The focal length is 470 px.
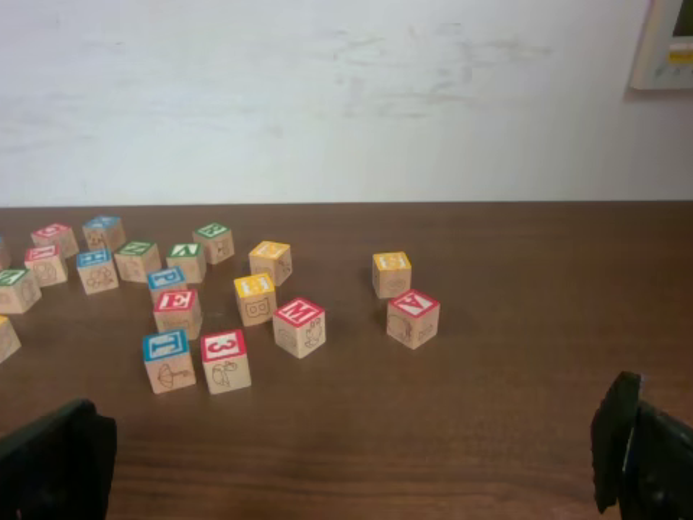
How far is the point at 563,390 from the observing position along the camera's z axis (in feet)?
1.092

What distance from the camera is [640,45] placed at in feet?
1.752

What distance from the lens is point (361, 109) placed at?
1.862 ft

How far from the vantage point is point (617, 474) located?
9.1cm

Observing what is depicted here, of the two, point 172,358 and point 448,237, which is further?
point 448,237

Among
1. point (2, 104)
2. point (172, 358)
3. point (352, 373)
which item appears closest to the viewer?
point (172, 358)

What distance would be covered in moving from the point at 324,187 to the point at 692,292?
1.352 ft

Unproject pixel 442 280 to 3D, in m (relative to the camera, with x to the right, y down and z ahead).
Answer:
(0.093, 0.020, 0.458)

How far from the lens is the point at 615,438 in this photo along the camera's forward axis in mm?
91

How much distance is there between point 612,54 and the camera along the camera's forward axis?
540 millimetres

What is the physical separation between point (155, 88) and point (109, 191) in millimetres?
160

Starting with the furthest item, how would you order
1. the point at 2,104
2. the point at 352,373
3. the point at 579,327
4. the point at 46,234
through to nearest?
the point at 2,104
the point at 46,234
the point at 579,327
the point at 352,373

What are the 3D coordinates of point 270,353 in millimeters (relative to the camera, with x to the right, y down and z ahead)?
(-60, 73, 368)

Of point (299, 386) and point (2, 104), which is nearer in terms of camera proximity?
point (299, 386)

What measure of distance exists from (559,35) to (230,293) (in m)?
0.458

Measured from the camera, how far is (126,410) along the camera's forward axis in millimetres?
317

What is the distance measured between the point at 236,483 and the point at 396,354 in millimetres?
152

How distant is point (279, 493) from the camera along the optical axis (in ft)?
0.869

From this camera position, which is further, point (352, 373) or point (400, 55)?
point (400, 55)

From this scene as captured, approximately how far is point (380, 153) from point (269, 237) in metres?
0.180

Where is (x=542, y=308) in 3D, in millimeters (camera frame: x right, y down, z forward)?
(172, 43, 419)

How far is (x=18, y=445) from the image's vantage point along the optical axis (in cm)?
7.0

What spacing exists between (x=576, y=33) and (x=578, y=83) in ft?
0.179
